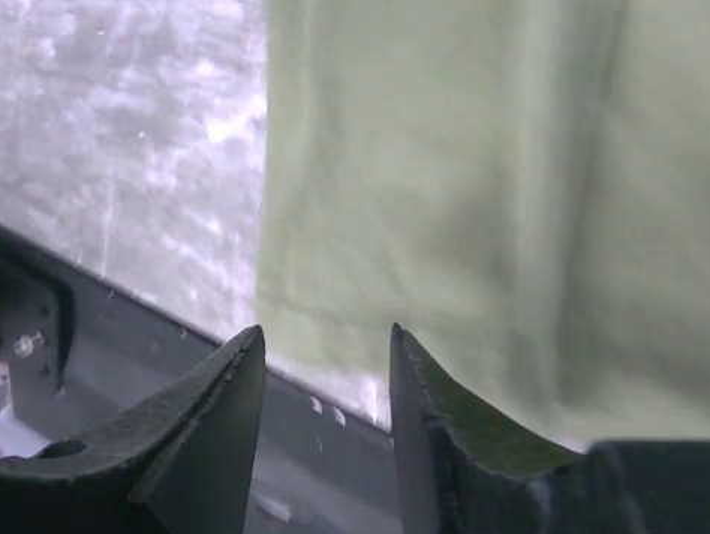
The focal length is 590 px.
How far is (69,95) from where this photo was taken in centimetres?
26.5

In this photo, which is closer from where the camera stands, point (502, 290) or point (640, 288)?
point (640, 288)

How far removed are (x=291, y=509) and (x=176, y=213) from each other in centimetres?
14.8

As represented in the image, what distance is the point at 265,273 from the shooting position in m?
0.245

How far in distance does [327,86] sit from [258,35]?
1.30 inches

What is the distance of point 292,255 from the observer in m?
0.236

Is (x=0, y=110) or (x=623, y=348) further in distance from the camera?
(x=0, y=110)

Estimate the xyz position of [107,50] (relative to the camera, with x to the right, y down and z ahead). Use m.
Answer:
(-0.105, -0.092, 0.246)

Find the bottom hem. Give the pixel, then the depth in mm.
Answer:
[483,365], 212 mm

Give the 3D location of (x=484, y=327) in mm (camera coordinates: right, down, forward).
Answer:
(45, 21, 207)

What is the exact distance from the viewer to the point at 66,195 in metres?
0.287

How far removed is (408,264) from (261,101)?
8.2 centimetres

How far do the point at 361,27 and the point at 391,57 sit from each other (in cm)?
1.4

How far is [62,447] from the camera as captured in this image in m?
0.076

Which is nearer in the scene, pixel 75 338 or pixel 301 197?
pixel 301 197

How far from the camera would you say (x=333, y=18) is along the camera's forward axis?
7.77 inches

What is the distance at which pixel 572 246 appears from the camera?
18.5 centimetres

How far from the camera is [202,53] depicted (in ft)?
0.739
